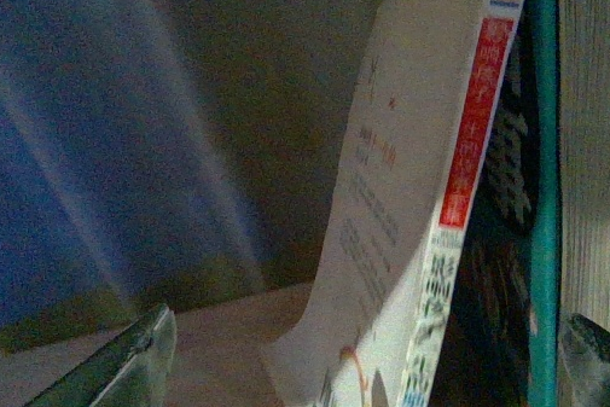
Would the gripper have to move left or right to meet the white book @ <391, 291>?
The answer is right.
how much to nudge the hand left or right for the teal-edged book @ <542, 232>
Close to 0.052 m right.
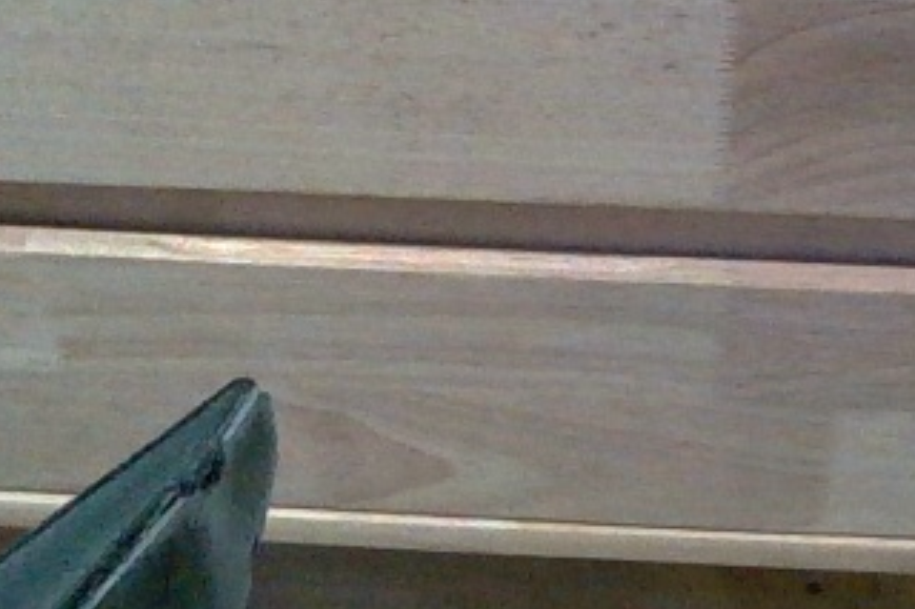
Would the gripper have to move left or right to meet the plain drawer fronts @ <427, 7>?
The answer is left.
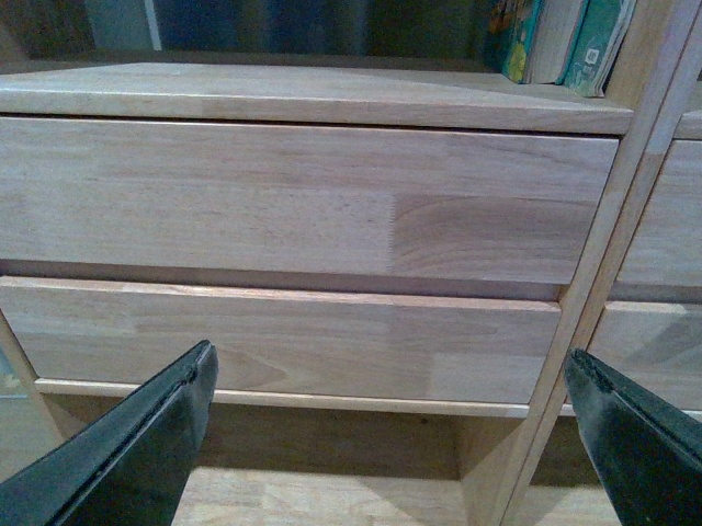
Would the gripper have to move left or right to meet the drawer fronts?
The answer is left.
